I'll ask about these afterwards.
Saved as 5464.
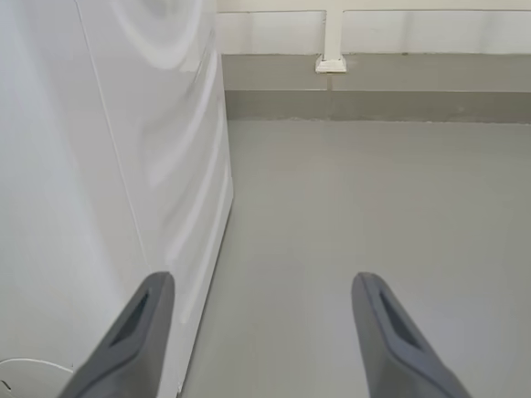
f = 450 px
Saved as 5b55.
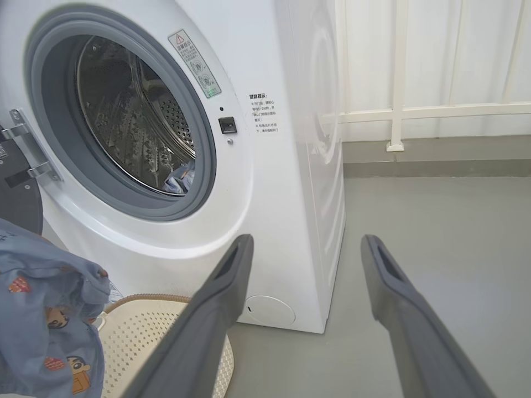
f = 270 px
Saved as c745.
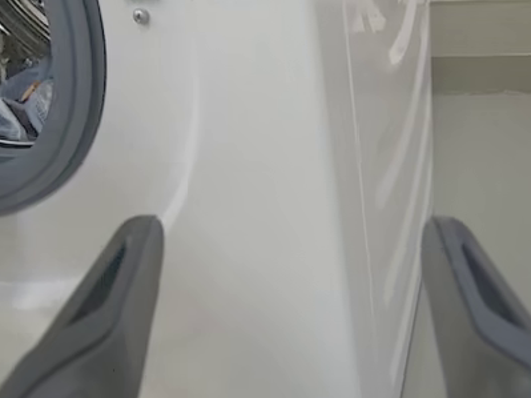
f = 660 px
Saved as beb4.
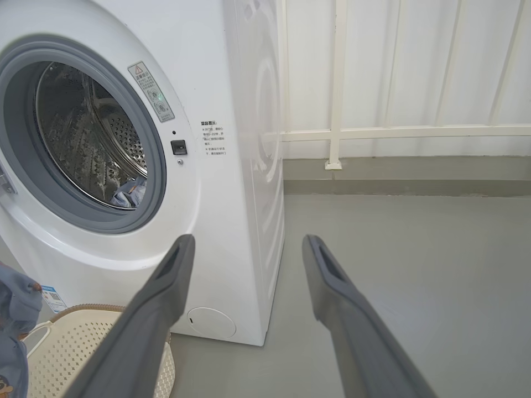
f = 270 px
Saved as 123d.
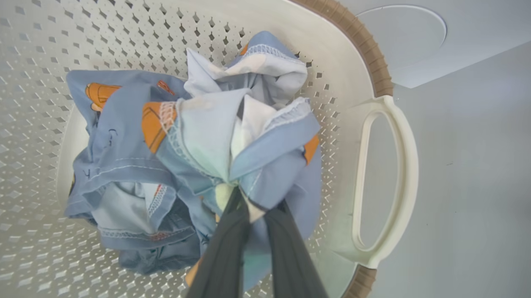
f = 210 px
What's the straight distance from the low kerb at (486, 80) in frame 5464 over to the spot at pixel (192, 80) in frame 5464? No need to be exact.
~75 centimetres
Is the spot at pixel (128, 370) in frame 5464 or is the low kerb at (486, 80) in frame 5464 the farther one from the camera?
The low kerb at (486, 80) in frame 5464 is the farther one.
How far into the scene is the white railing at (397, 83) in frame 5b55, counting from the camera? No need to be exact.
Estimated at 92 centimetres.
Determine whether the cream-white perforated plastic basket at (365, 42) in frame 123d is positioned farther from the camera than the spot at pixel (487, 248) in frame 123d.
no
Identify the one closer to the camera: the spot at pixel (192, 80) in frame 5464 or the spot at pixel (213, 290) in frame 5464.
It's the spot at pixel (192, 80) in frame 5464.
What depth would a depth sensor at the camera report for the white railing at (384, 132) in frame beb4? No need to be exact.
Maybe 109 centimetres.
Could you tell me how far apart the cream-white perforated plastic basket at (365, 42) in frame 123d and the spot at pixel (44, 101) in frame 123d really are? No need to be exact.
Around 26 centimetres.
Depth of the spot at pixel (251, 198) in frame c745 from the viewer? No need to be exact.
36 centimetres or so.
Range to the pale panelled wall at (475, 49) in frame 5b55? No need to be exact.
83 centimetres or so.
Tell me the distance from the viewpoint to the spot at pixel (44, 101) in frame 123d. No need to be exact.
Somewhere near 17 centimetres.
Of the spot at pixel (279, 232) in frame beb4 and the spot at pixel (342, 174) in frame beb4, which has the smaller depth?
The spot at pixel (279, 232) in frame beb4 sits closer.
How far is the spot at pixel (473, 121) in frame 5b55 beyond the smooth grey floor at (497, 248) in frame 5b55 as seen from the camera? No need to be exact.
Around 38 centimetres, I think.
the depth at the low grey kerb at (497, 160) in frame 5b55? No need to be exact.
It's 86 centimetres away.
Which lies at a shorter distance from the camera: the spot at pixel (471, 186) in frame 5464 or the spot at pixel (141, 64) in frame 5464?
The spot at pixel (141, 64) in frame 5464 is closer to the camera.
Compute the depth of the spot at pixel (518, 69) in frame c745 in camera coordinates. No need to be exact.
I'd estimate 99 centimetres.
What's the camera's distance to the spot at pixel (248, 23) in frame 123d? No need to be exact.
Close to 14 centimetres.
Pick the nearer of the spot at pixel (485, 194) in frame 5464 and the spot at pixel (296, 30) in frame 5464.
The spot at pixel (485, 194) in frame 5464 is closer to the camera.
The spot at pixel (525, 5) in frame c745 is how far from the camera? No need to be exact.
Close to 110 centimetres.
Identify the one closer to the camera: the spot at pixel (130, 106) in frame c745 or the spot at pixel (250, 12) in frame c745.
The spot at pixel (250, 12) in frame c745 is nearer the lens.
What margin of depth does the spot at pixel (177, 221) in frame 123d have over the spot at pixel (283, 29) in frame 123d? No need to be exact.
4 centimetres farther.
